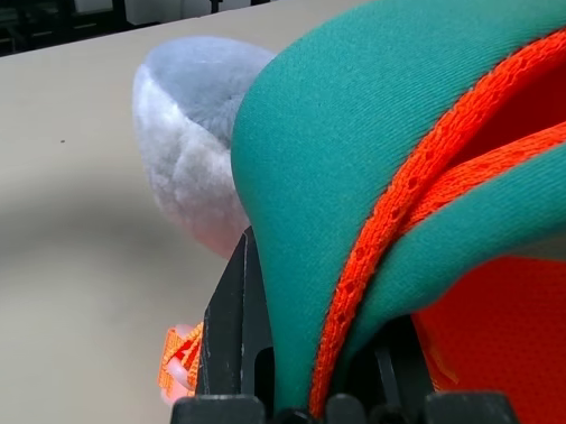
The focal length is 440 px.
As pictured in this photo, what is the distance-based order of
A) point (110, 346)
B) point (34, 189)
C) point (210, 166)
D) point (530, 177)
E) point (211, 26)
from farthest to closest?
point (211, 26) > point (34, 189) > point (110, 346) > point (210, 166) > point (530, 177)

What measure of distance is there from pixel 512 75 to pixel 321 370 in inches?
2.19

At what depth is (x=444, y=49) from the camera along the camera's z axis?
7.3 cm

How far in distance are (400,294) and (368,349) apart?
0.53 inches

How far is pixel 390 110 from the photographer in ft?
0.231

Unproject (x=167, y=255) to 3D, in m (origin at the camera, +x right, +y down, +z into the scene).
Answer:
(-0.094, 0.035, 0.359)

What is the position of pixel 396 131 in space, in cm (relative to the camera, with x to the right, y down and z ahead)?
(1.8, -1.2, 6.9)

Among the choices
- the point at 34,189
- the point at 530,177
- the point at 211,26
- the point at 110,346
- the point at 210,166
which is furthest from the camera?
the point at 211,26

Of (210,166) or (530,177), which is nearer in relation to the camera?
(530,177)

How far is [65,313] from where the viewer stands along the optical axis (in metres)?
0.307

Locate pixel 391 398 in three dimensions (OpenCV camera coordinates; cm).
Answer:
(1.7, 2.9, 7.0)

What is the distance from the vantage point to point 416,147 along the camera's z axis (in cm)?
6.8

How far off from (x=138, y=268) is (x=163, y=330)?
0.063 metres

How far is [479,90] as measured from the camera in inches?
2.71

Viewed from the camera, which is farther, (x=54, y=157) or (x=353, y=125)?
(x=54, y=157)

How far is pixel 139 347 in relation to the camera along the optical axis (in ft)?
0.965

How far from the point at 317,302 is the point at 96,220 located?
0.354 meters

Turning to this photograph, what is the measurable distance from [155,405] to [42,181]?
0.261 m

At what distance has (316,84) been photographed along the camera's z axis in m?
0.078

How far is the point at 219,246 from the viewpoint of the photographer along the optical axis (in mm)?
134

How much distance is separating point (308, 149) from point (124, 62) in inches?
25.39

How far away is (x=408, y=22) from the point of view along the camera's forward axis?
8.0 centimetres

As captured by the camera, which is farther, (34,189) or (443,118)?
(34,189)
